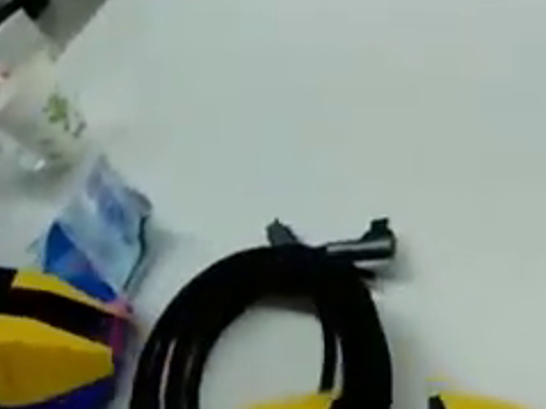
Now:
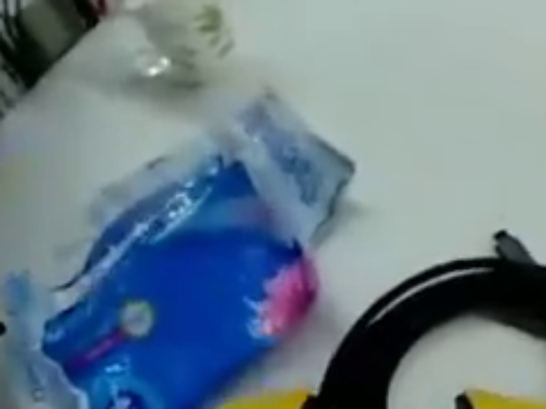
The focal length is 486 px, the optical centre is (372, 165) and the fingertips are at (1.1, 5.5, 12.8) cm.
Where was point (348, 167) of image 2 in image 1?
[146, 205]
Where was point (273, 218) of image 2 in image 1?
[92, 266]
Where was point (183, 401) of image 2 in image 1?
out of view
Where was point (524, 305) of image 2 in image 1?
[297, 287]
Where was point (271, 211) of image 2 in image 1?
[90, 260]
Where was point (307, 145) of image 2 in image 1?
[121, 194]
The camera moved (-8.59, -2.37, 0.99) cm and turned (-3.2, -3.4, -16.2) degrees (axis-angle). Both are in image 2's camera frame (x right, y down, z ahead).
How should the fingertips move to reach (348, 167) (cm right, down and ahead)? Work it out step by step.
Match in image 1: (146, 205)
Lens distortion: too large to triangulate
Depth by eye ≈ 21.1 cm
Right of the camera = (x - centre x) × depth / focal length = (348 - 372) × 21.1 / 486 = -1.0 cm
Down from the camera = (y - centre y) × depth / focal length = (167 - 165) × 21.1 / 486 = 0.1 cm
From the fingertips = (right, down, depth) - fingertips = (-1.0, 0.1, 21.1) - (1.1, 5.5, 12.8) = (-2.1, -5.4, 8.3) cm
Between the fingers? no
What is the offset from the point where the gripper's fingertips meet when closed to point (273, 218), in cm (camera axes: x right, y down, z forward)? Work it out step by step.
Match in image 1: (92, 266)
Lens distortion: too large to triangulate
Depth by eye ≈ 19.4 cm
Right of the camera ≈ -4.1 cm
Down from the camera ≈ 2.2 cm
From the fingertips = (right, down, depth) - fingertips = (-4.1, 2.2, 19.4) - (1.1, 5.5, 12.8) = (-5.2, -3.3, 6.6) cm
Between the fingers? no
